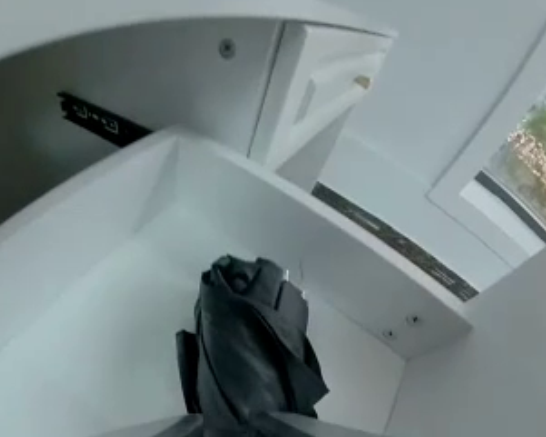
From where this photo was taken, how far away is the point at column 389, row 367? Reply in plain English.
Approximately 21.7 centimetres.

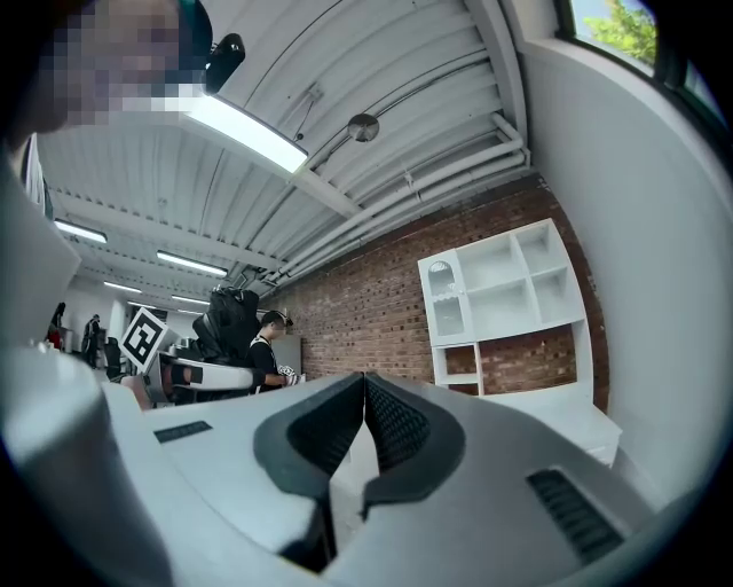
From where this photo was taken, how far away is the point at column 222, row 263? Reply in plain English.
Approximately 276.8 centimetres.

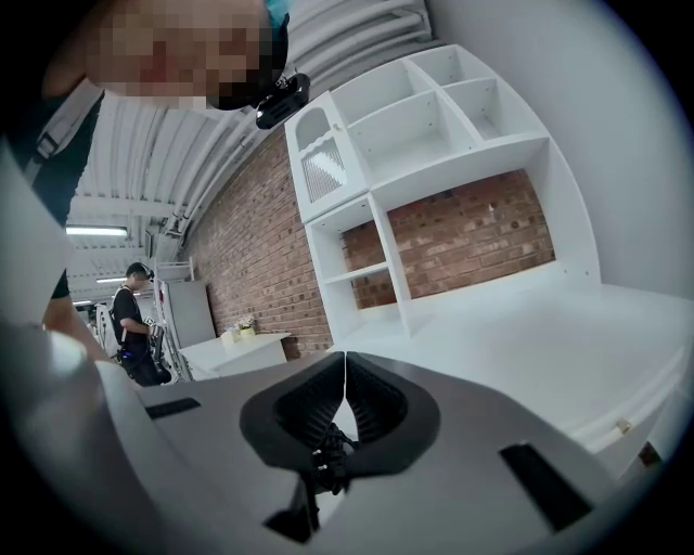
From where this photo was taken, how far away is the point at column 310, row 320? Reply in plain English.
Approximately 104.1 centimetres.

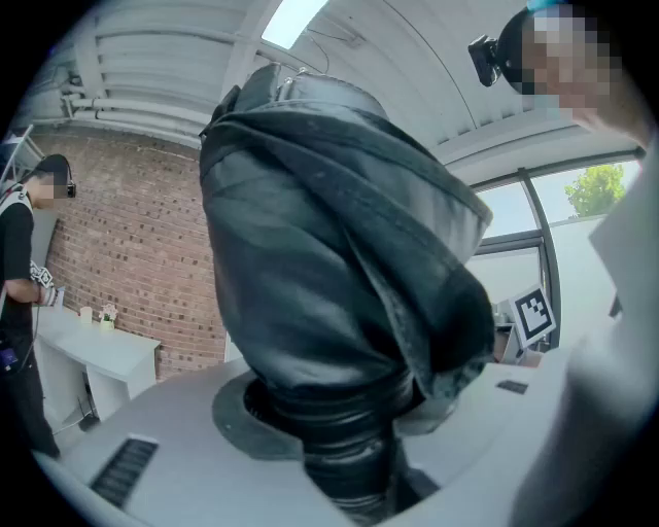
From where this photo was taken, how far away is the point at column 443, row 146? Reply in plain English.
Approximately 112.9 centimetres.

